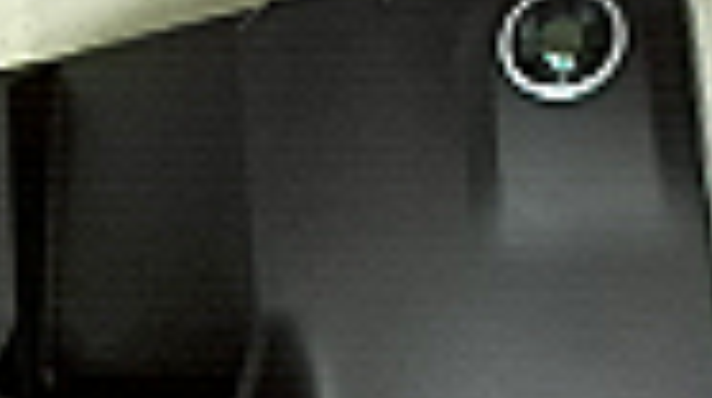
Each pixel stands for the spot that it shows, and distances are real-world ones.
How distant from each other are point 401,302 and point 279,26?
0.17 m

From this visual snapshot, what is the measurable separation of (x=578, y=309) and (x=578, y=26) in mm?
132

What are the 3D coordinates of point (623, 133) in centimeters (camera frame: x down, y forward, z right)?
(-3.0, 33.7, 12.0)

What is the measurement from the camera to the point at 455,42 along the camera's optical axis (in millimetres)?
360

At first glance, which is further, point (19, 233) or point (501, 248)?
point (19, 233)

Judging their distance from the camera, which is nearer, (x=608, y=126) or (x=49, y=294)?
(x=608, y=126)

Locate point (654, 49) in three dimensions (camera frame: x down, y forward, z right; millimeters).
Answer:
(-67, 333, 131)

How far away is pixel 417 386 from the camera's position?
0.37 m

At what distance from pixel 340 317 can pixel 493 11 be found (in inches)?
6.91

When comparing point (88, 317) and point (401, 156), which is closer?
point (401, 156)

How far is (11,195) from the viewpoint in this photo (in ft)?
1.54

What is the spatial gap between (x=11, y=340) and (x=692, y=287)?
1.370 ft

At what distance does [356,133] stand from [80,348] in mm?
264

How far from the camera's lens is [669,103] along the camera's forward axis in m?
0.33

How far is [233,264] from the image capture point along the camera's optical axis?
432mm

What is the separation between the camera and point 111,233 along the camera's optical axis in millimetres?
480

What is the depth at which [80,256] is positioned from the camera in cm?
48.8

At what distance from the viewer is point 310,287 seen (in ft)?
1.26

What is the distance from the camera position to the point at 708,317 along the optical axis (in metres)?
0.33

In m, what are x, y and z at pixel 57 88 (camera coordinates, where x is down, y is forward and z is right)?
(-0.086, 0.508, -0.230)

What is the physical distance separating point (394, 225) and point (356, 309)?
0.05 meters
